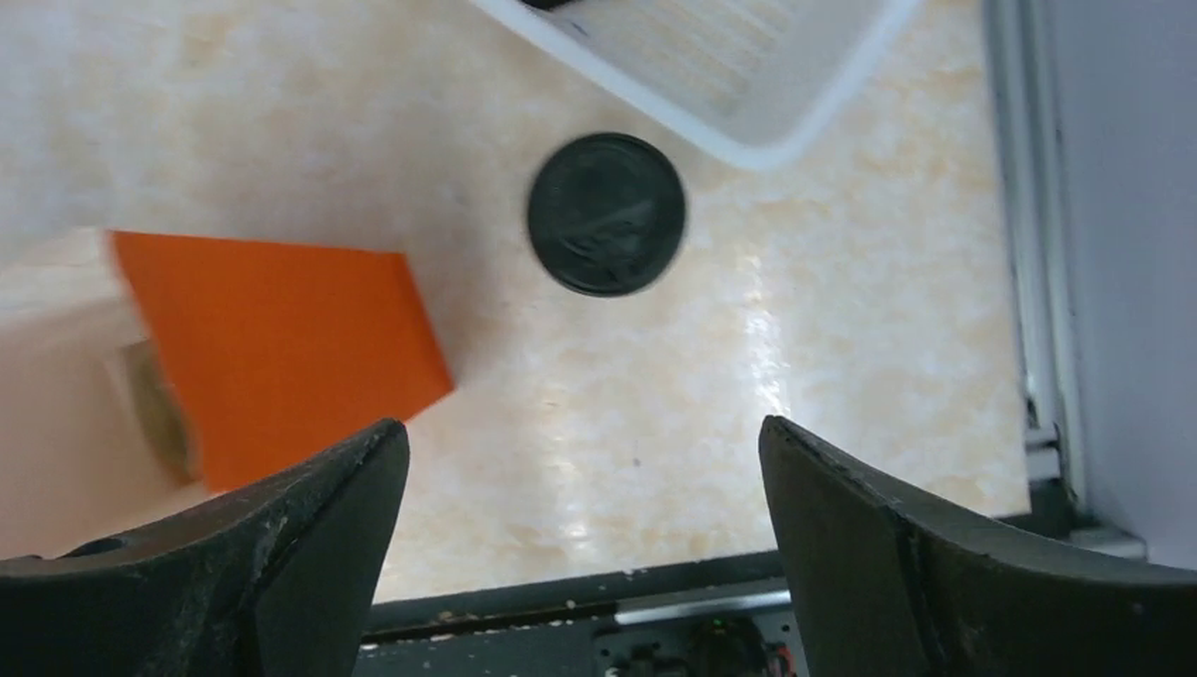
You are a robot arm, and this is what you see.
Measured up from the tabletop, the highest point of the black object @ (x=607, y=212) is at 12cm.
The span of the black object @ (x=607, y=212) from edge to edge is 8cm.
